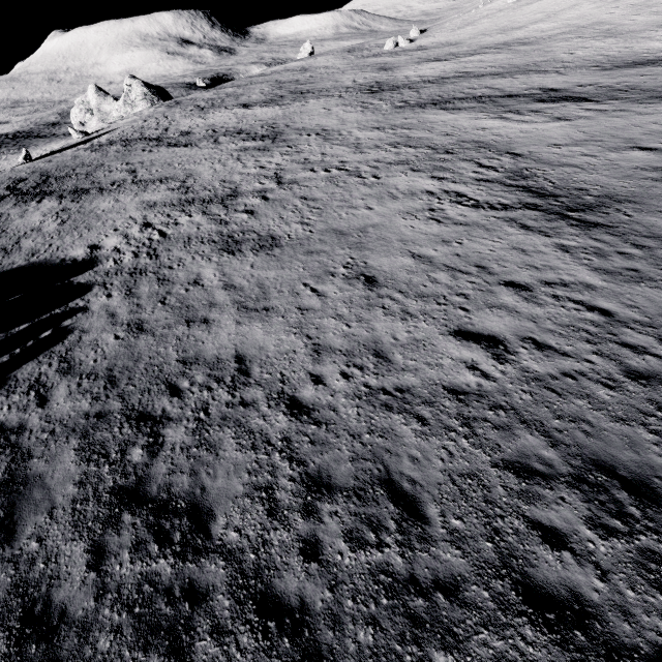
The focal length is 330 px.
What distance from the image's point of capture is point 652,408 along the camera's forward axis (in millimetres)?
7137

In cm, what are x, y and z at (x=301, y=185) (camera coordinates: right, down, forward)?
(-189, -930, 2119)

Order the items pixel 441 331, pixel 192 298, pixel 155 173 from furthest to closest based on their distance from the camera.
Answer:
pixel 155 173 → pixel 192 298 → pixel 441 331

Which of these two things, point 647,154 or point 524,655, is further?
point 647,154

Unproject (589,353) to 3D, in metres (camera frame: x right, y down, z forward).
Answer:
(6.69, 0.58, 8.58)

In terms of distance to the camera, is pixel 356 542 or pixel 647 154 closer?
pixel 356 542

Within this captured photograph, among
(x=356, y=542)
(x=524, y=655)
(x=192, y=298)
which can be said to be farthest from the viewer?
(x=192, y=298)

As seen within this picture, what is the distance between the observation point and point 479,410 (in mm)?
7695

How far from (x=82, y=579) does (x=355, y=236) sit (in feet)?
45.9

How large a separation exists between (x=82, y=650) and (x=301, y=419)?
5194mm

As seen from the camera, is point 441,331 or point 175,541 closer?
point 175,541

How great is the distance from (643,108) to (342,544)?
35.3 metres

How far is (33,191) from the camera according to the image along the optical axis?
89.9 feet

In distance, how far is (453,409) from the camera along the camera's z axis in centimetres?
782

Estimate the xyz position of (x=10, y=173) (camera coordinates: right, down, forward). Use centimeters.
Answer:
(-3270, -1611, 3381)

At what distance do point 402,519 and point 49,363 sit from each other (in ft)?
39.9

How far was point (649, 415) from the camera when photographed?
7.02 meters

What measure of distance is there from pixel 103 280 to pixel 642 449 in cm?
1916

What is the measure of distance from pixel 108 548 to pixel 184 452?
215 centimetres

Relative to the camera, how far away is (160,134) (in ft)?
135

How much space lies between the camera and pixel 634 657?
4320 mm

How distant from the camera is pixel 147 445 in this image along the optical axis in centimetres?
819

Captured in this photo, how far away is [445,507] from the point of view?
6.14m
